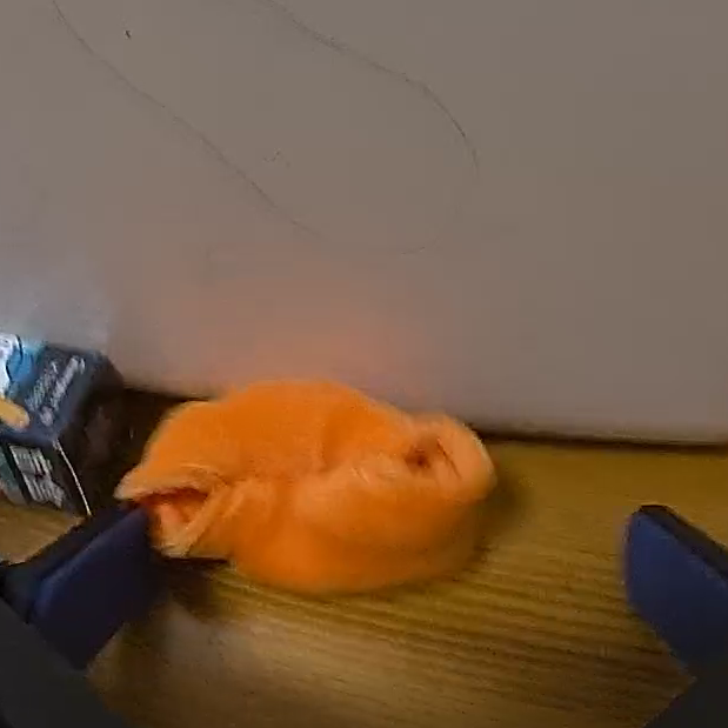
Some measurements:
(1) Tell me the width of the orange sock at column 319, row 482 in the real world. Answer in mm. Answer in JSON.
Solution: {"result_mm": 38}
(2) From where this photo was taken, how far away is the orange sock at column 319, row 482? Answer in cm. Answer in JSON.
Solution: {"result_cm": 14.3}
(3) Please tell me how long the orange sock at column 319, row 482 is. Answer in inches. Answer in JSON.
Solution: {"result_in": 2.4}
